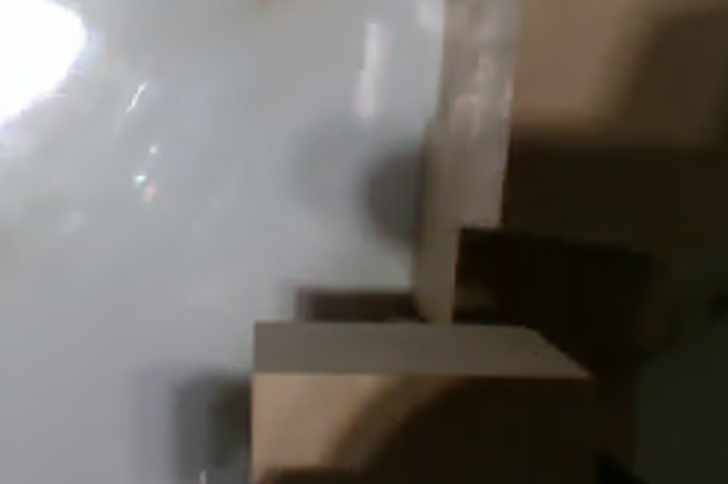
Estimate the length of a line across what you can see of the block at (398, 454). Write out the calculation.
Actual size ≈ 4.4 cm
Edge pixels: (253, 454), (597, 454)
Size in pixels = 597 − 253 = 344 px
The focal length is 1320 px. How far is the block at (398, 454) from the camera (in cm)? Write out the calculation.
Depth = focal length × actual size ÷ size in pixels = 1320 × 4.4 ÷ 344 = 16.9 cm
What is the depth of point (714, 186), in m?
0.244
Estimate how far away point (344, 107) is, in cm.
34.2
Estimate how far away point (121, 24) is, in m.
0.340
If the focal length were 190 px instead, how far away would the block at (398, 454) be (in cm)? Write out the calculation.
Depth = focal length × actual size ÷ size in pixels = 190 × 4.4 ÷ 344 = 2.4 cm
